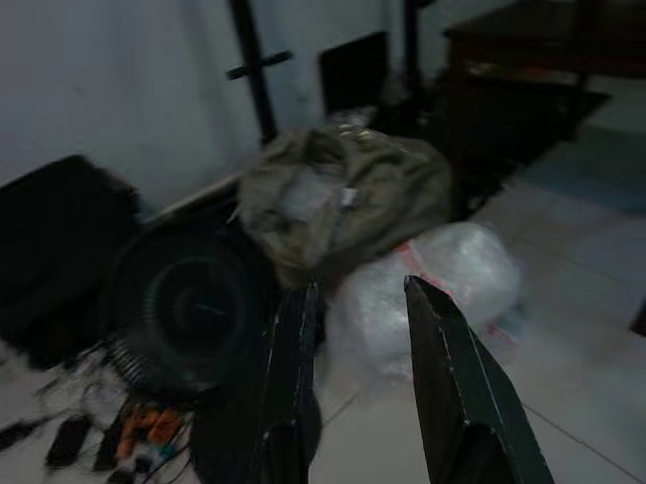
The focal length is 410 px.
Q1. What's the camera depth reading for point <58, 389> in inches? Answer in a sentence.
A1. Its depth is about 44.9 in.

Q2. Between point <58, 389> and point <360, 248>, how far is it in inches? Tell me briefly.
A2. ~36.9 in

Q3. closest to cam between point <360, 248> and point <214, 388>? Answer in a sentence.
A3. Point <214, 388> is nearer the lens.

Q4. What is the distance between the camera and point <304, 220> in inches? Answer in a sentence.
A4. The camera is 39.2 in from point <304, 220>.

